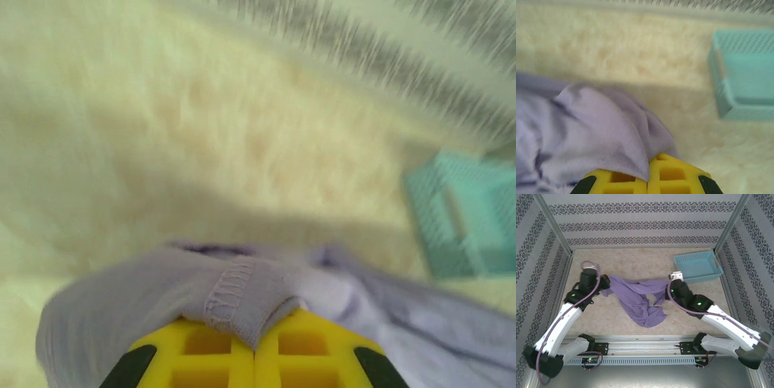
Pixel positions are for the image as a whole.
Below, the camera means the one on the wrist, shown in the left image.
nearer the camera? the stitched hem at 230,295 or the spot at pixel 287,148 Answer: The stitched hem at 230,295
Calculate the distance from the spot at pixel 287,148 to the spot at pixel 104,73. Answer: About 11 inches
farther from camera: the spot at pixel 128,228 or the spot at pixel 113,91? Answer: The spot at pixel 113,91
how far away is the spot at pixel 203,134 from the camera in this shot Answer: About 17 inches
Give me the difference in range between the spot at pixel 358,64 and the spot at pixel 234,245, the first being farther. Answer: About 9 inches
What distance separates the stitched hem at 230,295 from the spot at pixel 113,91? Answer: About 15 inches
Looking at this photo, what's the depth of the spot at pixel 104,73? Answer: About 15 inches
